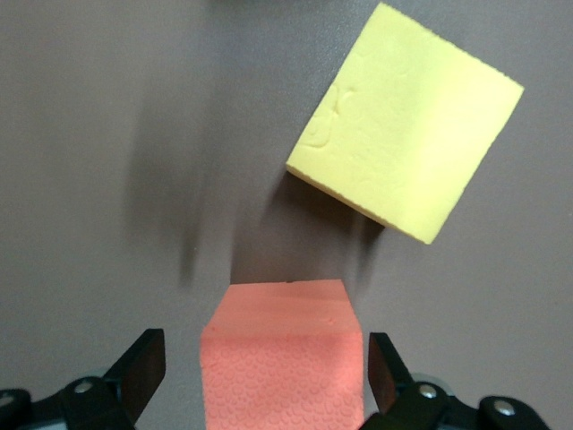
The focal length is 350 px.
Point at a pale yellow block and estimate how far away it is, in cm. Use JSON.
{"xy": [406, 121], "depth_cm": 11.9}
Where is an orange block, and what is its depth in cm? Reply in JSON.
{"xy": [283, 363], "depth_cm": 12.3}
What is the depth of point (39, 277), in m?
0.185
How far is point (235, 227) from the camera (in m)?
0.182
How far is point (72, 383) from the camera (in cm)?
10.4
